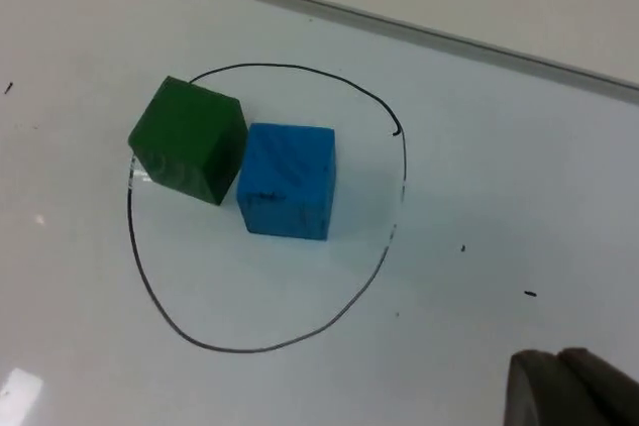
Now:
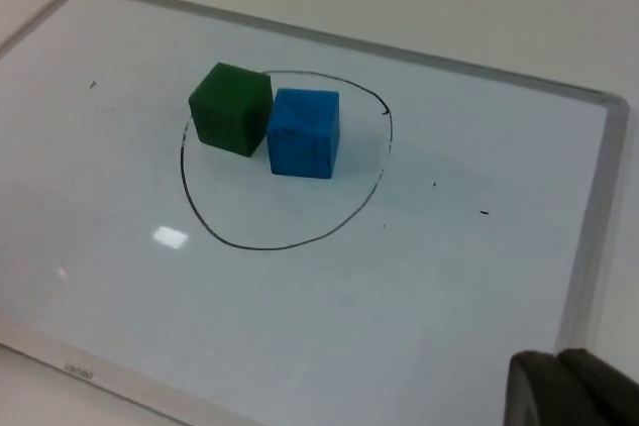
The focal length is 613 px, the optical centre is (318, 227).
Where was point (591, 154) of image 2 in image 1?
out of view
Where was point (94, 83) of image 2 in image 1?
[10, 84]
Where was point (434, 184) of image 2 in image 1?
[463, 247]
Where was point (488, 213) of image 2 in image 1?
[535, 294]
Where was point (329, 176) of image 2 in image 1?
[324, 237]
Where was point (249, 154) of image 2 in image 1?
[217, 203]
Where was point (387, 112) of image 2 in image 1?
[398, 132]
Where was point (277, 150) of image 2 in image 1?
[252, 213]
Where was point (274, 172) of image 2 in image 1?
[250, 230]
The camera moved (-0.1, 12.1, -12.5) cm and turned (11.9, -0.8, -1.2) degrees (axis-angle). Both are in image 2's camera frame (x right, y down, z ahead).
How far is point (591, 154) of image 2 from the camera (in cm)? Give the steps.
Same point in image 1: out of view, so can't triangulate
Depth: about 48.7 cm
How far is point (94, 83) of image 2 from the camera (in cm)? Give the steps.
Same point in image 1: (10, 84)
Lens distortion: small
Without the rotation = (10, 84) rotated by (-11.9, 0.8, 1.2) degrees = (30, 208)
Shift in y = 208 - 83 = 125 px
Pixels from centre = 208 - 227 = -19 px
Depth = (focal length * move down - pixels from centre * move ahead) / shift = (613 * 12.1 - (-19) * (-12.5)) / 125 = (7417.3 - 237.5) / 125 = 7179.8 / 125 = 57.4 cm
